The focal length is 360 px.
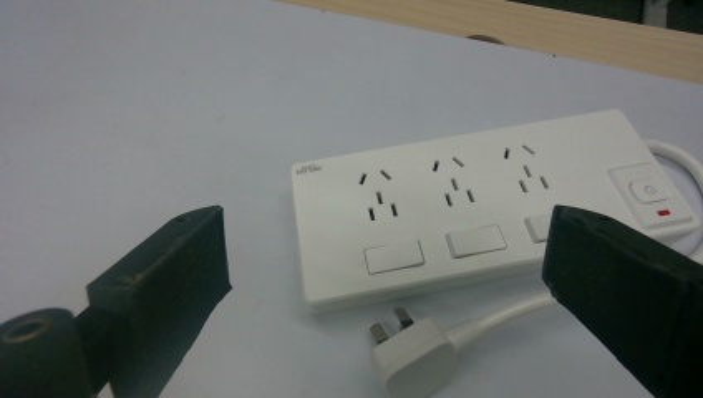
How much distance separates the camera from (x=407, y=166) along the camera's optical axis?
0.21 meters

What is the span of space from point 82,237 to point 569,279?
0.873ft

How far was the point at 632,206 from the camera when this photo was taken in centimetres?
19.1

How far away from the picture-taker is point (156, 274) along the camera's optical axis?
6.7 cm

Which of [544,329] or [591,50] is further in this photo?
[591,50]

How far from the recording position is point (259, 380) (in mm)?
184

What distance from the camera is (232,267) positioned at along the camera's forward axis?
0.704 ft

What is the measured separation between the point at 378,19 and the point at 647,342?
13.13 inches

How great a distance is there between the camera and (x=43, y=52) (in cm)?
32.3

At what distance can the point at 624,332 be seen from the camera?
73 mm

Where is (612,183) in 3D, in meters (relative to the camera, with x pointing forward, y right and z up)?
(0.200, 0.146, 0.008)

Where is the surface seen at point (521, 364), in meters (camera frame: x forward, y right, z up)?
(0.183, 0.087, -0.084)

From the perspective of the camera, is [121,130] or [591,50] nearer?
[121,130]

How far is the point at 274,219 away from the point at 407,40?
0.19 m

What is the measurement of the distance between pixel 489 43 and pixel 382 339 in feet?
0.81

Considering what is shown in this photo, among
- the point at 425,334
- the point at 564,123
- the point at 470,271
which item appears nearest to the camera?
the point at 425,334

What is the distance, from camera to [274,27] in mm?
324
